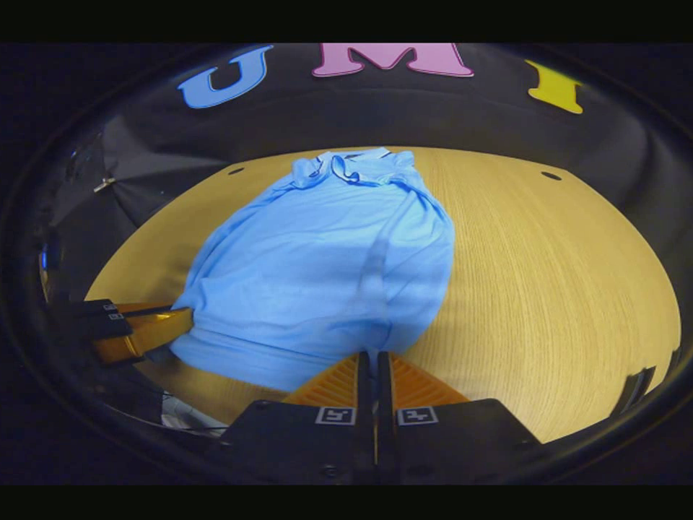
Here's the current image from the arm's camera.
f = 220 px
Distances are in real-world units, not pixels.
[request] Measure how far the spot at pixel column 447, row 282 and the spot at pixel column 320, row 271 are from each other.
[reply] I get 125 millimeters.
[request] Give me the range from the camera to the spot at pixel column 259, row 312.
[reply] 191 millimeters.
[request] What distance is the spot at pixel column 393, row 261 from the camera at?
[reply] The camera is 214 millimeters from the spot at pixel column 393, row 261.
